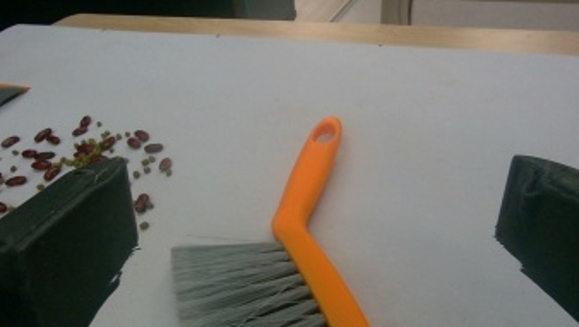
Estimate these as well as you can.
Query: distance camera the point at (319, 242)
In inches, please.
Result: 8.4 inches
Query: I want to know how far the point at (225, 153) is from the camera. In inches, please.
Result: 11.3 inches
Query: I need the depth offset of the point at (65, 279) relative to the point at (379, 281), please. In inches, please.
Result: -5.0 inches
